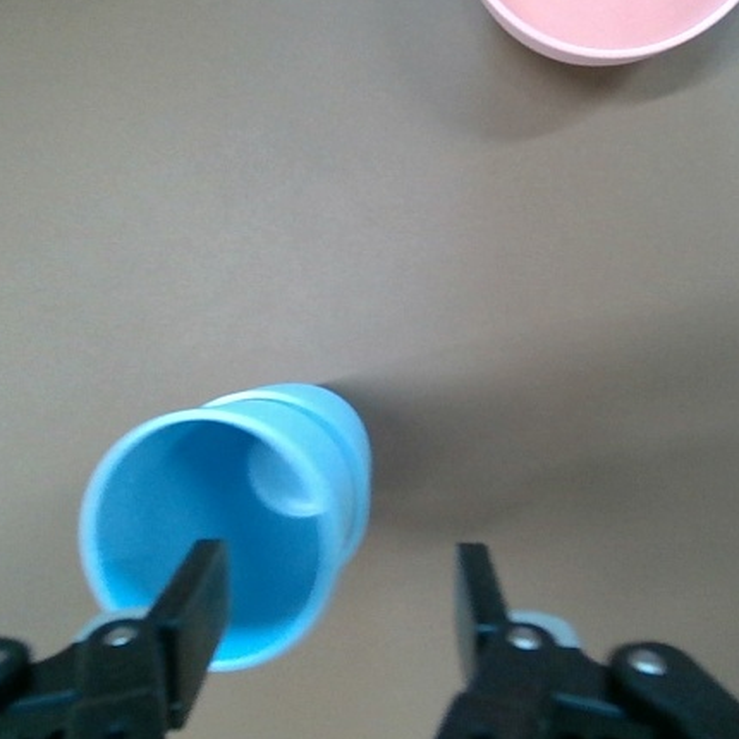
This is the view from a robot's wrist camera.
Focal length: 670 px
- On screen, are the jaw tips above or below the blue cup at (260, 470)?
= below
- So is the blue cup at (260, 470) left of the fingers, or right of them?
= left
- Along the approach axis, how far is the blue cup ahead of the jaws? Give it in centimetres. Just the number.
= 13.7
